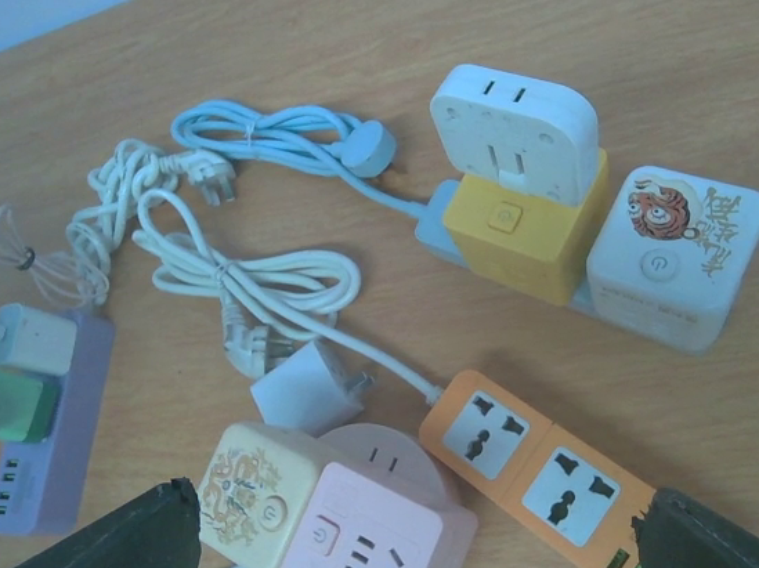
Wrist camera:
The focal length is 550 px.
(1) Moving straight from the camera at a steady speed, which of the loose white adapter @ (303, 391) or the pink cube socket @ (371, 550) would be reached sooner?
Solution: the pink cube socket
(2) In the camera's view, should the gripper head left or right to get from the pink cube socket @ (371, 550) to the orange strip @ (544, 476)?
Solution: right
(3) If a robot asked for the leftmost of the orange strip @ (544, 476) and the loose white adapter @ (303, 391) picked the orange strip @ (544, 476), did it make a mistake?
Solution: yes
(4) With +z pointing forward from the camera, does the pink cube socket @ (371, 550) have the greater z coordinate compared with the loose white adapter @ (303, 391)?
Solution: no
